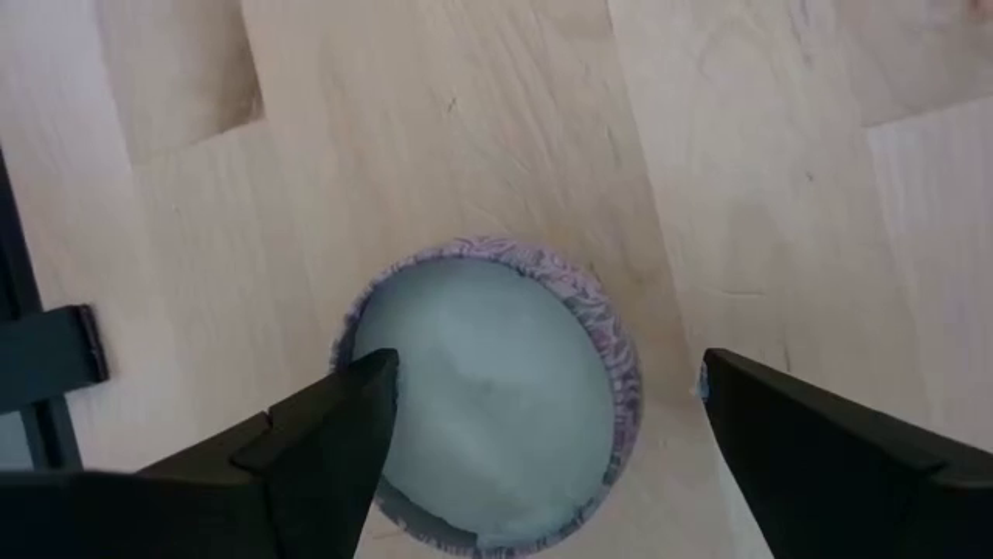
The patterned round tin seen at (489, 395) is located 2 cm from the end effector's fingertips.
